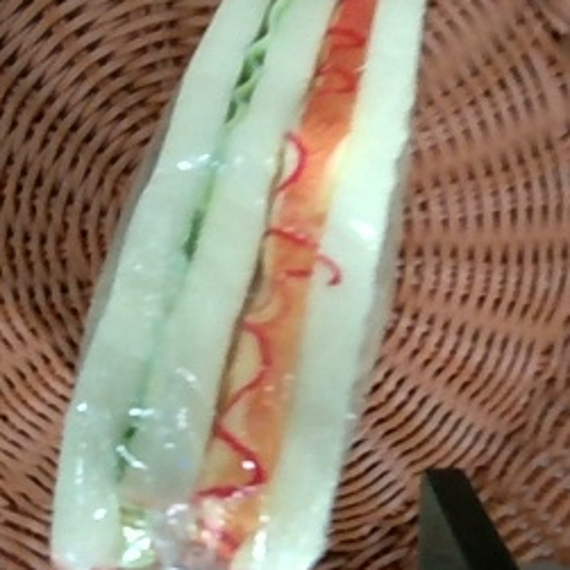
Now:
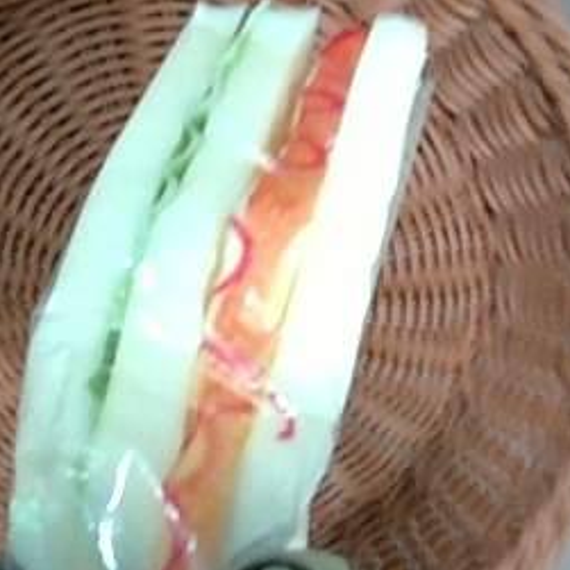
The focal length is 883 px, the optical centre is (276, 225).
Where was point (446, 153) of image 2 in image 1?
[549, 85]
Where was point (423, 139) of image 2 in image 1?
[523, 67]
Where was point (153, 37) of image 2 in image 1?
out of view
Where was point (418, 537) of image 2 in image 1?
hidden
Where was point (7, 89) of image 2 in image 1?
out of view
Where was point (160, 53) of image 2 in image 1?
out of view
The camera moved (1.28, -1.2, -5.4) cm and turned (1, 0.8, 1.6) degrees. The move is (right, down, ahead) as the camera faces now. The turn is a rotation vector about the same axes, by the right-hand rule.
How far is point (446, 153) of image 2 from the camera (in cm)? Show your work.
In image 1: (549, 85)
Lens distortion: small
Without the rotation = (549, 85) rotated by (-1, -0.8, -1.6) degrees = (531, 94)
Disparity in x = 531 - 446 = 85 px
Pixels from centre = 531 - 276 = 255 px
Depth = (focal length * move right - pixels from centre * move ahead) / disparity = (883 * 1.28 - 255 * (-5.4)) / 85 = (1130.24 - (-1377)) / 85 = 2507.24 / 85 = 29.5 cm
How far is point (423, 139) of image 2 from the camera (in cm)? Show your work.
In image 1: (523, 67)
Lens distortion: small
Without the rotation = (523, 67) rotated by (-1, -0.8, -1.6) degrees = (505, 77)
Disparity in x = 505 - 423 = 82 px
Pixels from centre = 505 - 276 = 229 px
Depth = (focal length * move right - pixels from centre * move ahead) / disparity = (883 * 1.28 - 229 * (-5.4)) / 82 = (1130.24 - (-1236.6)) / 82 = 2366.84 / 82 = 28.9 cm
